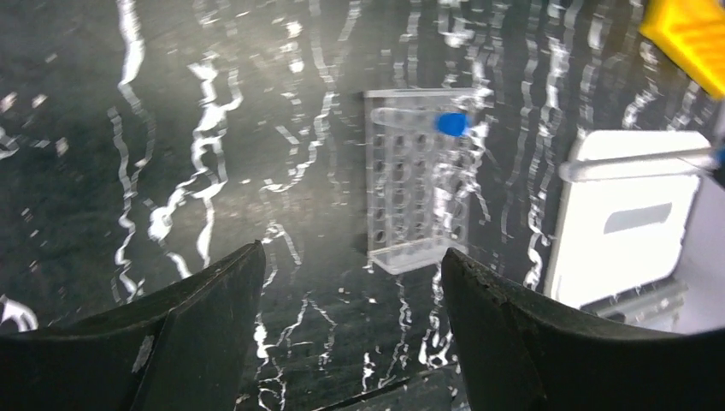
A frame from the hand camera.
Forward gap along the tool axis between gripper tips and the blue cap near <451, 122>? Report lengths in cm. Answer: 8.6 centimeters
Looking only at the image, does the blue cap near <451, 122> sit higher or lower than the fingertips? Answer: higher
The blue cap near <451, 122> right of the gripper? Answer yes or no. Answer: yes
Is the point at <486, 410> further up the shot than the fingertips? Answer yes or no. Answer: no
